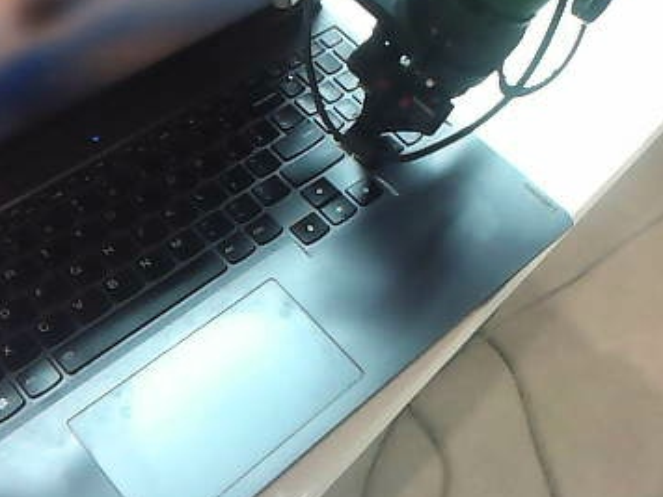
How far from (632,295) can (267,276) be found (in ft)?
3.32

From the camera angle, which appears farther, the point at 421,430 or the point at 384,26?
the point at 421,430

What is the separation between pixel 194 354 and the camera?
0.44 meters

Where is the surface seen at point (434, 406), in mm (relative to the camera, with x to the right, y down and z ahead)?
(151, 231, 1234)

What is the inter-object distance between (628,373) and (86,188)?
3.245 feet

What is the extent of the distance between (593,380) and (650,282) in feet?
0.71

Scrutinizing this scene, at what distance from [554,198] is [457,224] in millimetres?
69

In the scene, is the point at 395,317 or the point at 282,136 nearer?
the point at 395,317

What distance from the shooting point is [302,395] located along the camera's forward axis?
0.43m

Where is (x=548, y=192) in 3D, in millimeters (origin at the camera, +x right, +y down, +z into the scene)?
(135, -35, 514)

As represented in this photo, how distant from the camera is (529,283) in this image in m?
1.34

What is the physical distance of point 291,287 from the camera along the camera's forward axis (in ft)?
1.52

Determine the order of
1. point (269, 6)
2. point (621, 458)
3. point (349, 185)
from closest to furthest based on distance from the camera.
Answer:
point (349, 185)
point (269, 6)
point (621, 458)

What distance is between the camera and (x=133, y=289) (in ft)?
1.51

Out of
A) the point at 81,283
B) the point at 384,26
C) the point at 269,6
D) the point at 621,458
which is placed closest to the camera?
the point at 384,26

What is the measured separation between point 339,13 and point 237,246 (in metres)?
0.20

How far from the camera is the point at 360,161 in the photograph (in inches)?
20.06

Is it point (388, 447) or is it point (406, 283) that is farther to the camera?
point (388, 447)

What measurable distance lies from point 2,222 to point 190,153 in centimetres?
10.5

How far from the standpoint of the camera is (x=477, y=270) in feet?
1.55

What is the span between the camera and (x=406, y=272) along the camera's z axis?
470 millimetres

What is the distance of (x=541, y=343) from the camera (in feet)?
4.21

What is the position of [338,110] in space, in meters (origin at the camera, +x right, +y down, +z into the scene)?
(0.004, -0.086, 0.530)
